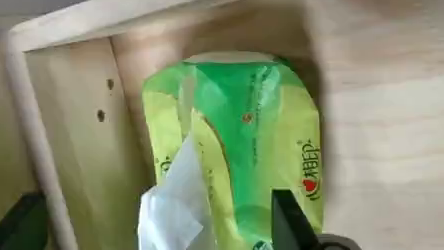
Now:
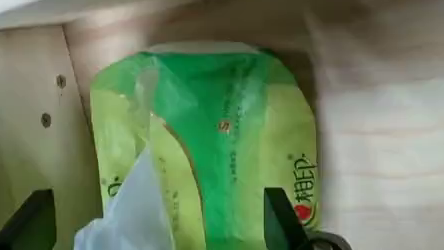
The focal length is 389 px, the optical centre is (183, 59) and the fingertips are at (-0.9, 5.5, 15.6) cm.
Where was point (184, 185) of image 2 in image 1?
[217, 164]
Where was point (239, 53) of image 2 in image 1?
[258, 62]
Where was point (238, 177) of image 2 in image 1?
[258, 158]
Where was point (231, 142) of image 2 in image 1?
[252, 131]
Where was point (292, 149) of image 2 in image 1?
[300, 136]
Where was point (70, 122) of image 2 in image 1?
[118, 116]
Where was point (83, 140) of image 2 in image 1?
[129, 132]
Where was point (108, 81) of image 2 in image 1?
[157, 84]
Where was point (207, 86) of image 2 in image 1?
[234, 88]
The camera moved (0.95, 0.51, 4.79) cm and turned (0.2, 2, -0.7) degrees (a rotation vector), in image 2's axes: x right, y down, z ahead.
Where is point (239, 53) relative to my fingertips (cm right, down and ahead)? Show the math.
Same point in image 1: (258, 62)
Lens distortion: small
With the camera's turn undone = (258, 62) rotated by (-0.2, -2, 0.7) degrees = (244, 64)
Shift in y = 64 - 53 = 11 px
Pixels from centre = 64 - 59 = 5 px
Depth = (focal length * move down - pixels from centre * move ahead) / shift = (389 * 0.51 - 5 * 4.79) / 11 = (198.39 - 23.95) / 11 = 174.44 / 11 = 15.9 cm
Right of the camera = (x - centre x) * depth / focal length = (239 - 183) * 15.9 / 389 = 2.3 cm
Down from the camera = (y - centre y) * depth / focal length = (53 - 59) * 15.9 / 389 = -0.2 cm
Offset = (right, down, depth) - fingertips = (2.3, -0.2, 15.9) - (-0.9, 5.5, 15.6) = (3.2, -5.7, 0.3) cm
Would the fingertips close on that exact spot? no
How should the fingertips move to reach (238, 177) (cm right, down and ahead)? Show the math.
Same point in image 1: (258, 158)
Lens distortion: small
With the camera's turn undone = (258, 158) rotated by (-0.2, -2, 0.7) degrees = (243, 160)
Shift in y = 160 - 177 = -17 px
Pixels from centre = 160 - 59 = 101 px
Depth = (focal length * move down - pixels from centre * move ahead) / shift = (389 * 0.51 - 101 * 4.79) / (-17) = (198.39 - 483.79) / (-17) = -285.4 / (-17) = 16.8 cm
Right of the camera = (x - centre x) * depth / focal length = (238 - 183) * 16.8 / 389 = 2.4 cm
Down from the camera = (y - centre y) * depth / focal length = (177 - 59) * 16.8 / 389 = 5.1 cm
Offset = (right, down, depth) - fingertips = (2.4, 5.1, 16.8) - (-0.9, 5.5, 15.6) = (3.3, -0.4, 1.2) cm
Would the fingertips close on that exact spot? maybe
